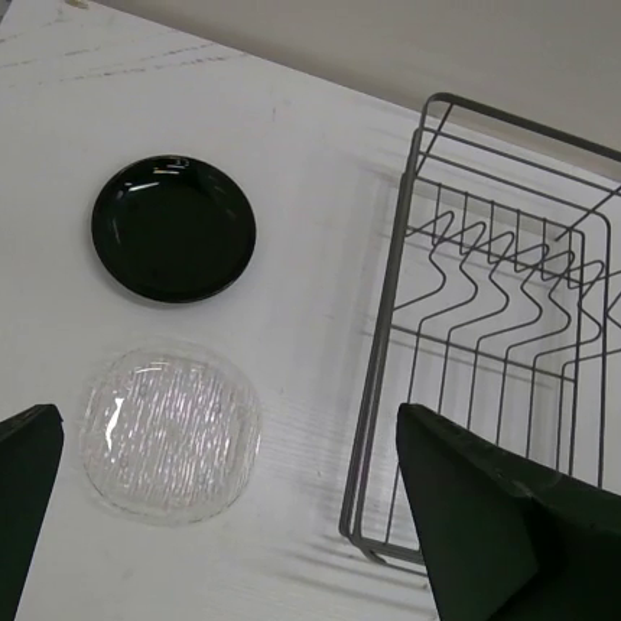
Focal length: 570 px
Determine the physical width of the black plate. Use cm. Number only.
14.6

How far are the black plate at <174, 224> and the rack at <520, 259> from each other? Use cm. Number only.
36.1

What's the camera's distance to the black plate? Use cm. Number only.
52.5

